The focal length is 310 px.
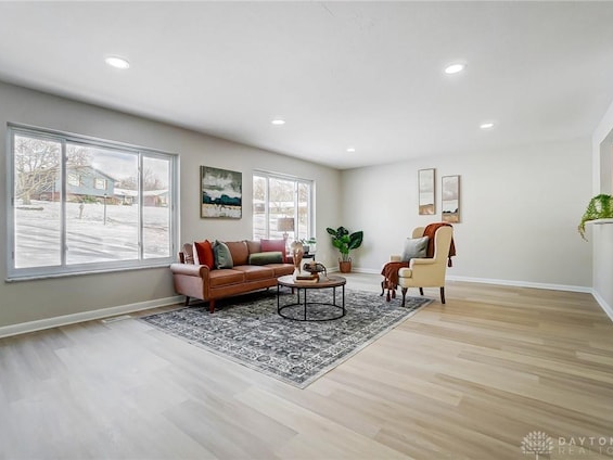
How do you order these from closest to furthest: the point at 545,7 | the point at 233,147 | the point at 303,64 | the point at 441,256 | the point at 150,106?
the point at 545,7 < the point at 303,64 < the point at 150,106 < the point at 441,256 < the point at 233,147

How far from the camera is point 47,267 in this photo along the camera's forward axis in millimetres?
3353

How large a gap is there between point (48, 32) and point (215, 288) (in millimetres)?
2883

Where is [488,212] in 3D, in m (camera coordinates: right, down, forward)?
(3.46, -0.34, 6.12)

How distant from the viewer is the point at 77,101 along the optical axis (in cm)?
353

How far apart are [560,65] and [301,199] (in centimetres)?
491

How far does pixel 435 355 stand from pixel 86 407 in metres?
2.53

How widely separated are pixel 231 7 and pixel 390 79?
173cm

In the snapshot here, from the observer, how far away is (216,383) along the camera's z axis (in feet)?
7.03

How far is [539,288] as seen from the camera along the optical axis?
18.5 ft

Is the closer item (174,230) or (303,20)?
(303,20)

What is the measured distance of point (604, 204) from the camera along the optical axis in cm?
339

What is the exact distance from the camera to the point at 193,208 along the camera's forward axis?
4.72 m

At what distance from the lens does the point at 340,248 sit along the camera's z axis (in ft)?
24.5

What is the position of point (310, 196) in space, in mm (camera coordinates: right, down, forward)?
(87, -772, 7311)

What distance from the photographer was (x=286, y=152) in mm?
6180

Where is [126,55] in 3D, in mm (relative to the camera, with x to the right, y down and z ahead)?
(-1553, -1498, 2629)

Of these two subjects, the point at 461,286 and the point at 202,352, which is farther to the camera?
the point at 461,286

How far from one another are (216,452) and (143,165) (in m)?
3.88

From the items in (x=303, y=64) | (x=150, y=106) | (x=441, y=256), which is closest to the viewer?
(x=303, y=64)

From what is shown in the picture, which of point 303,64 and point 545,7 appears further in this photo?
point 303,64

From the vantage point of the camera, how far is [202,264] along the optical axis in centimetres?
420

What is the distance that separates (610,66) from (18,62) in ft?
17.5
